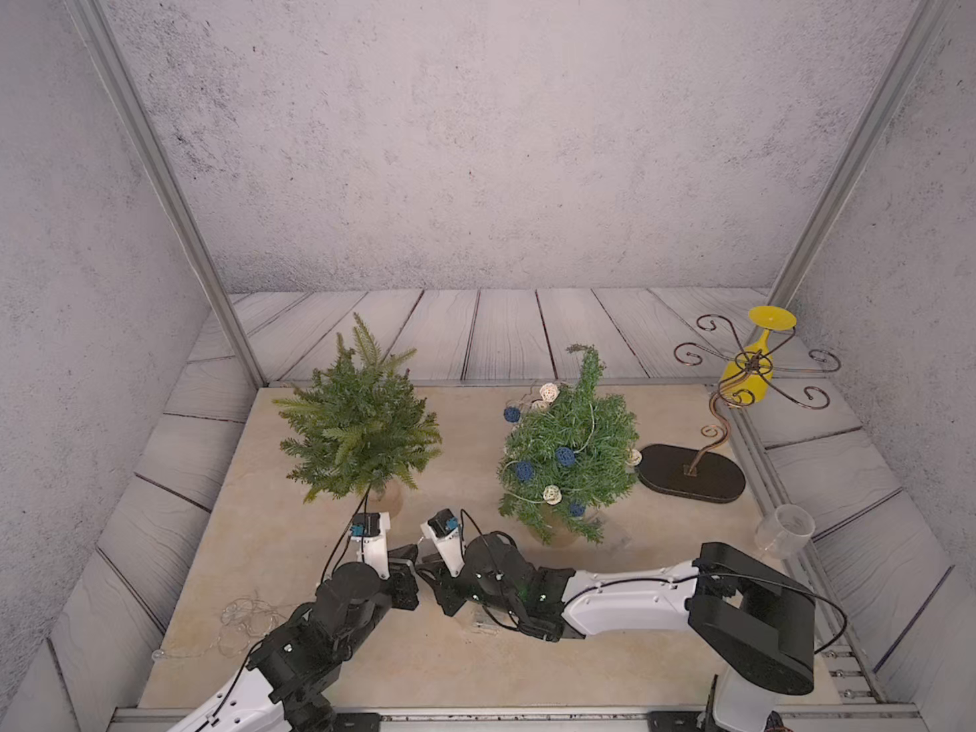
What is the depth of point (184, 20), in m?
0.731
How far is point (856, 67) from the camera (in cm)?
78.1
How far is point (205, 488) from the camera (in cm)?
102.9
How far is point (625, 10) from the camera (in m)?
0.731
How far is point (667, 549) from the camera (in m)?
0.952
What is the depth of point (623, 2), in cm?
72.1
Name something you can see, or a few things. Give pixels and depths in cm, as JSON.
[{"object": "clear plastic wine glass", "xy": [792, 525], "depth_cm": 78.1}, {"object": "yellow plastic goblet", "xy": [746, 377], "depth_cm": 83.9}, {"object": "black scroll wire stand", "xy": [753, 371], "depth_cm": 82.3}]
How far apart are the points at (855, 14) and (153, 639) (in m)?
1.475
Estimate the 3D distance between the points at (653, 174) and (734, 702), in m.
0.833
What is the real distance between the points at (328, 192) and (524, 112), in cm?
37.4
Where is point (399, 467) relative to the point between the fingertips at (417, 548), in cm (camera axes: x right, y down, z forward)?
-3.1, -12.4, 2.5
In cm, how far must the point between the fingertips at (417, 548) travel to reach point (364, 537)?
13.9
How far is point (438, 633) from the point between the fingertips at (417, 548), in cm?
17.5
